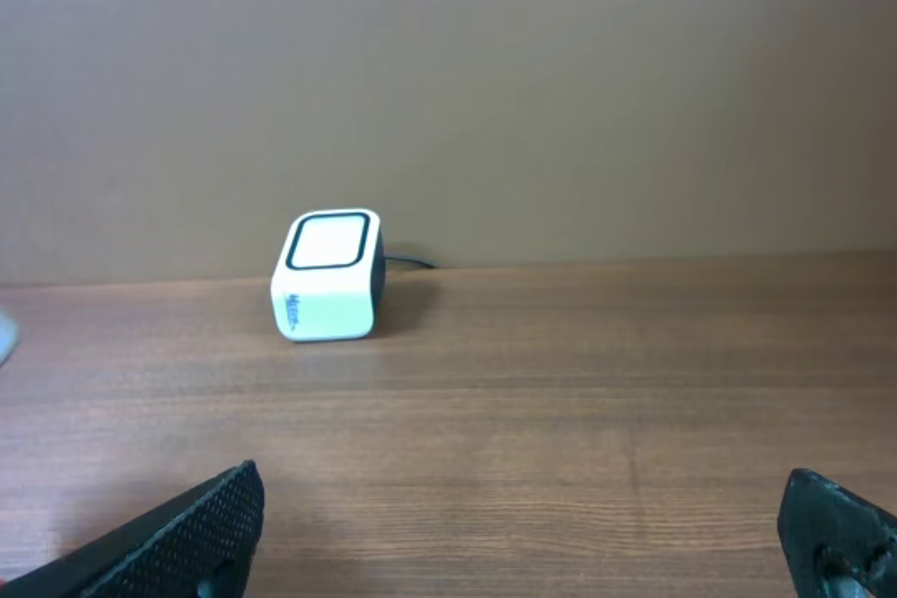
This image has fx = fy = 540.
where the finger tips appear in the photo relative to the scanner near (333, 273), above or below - below
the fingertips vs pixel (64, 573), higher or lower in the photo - higher
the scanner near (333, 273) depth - 18.9 in
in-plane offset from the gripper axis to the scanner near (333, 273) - 6.7 in to the left and 4.3 in down
